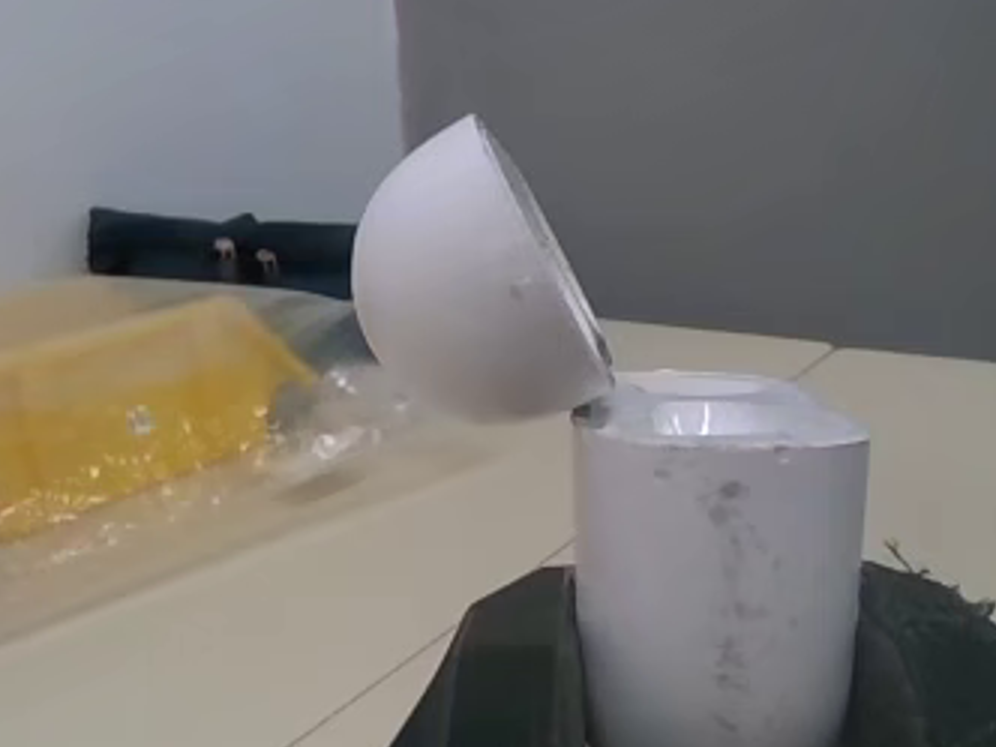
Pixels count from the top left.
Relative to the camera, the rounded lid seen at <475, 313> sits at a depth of 7.9 centimetres.
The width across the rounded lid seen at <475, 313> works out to 1.5 centimetres.
